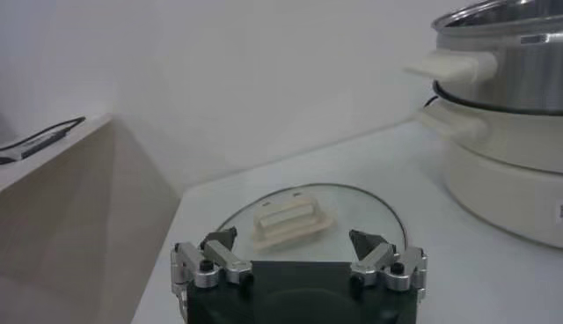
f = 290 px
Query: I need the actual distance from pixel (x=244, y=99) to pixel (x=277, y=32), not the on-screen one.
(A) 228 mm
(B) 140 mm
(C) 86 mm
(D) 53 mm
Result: (B) 140 mm
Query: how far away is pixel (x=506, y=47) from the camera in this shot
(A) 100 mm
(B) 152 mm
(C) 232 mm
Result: (C) 232 mm
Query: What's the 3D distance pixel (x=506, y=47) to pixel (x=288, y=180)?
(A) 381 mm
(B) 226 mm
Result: (A) 381 mm
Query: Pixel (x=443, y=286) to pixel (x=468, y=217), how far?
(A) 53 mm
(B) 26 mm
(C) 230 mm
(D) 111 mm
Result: (D) 111 mm
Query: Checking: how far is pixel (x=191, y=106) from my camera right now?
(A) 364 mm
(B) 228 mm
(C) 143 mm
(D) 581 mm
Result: (D) 581 mm
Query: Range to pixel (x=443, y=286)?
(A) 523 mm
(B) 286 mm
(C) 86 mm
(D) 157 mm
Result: (B) 286 mm
